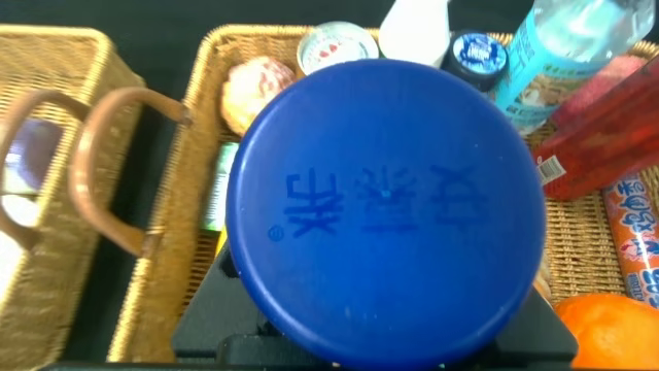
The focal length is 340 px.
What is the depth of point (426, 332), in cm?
5.9
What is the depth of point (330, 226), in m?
0.064
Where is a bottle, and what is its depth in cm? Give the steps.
Position in the image: (415, 34)
Opposite edges: (379, 34), (449, 34)
Size in pixels = 449 - 379 = 70 px
Physical size ≈ 5.2 cm
Distance = focal length × physical size / size in pixels = 340 × 5.2 / 70 = 25.3 cm
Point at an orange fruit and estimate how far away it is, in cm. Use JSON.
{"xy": [612, 323], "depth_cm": 20.2}
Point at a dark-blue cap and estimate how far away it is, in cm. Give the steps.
Position in the image: (385, 200)
Opposite edges: (228, 213), (544, 213)
Size in pixels = 544 - 228 = 316 px
Physical size ≈ 6.3 cm
Distance = focal length × physical size / size in pixels = 340 × 6.3 / 316 = 6.8 cm
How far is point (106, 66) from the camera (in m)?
0.303
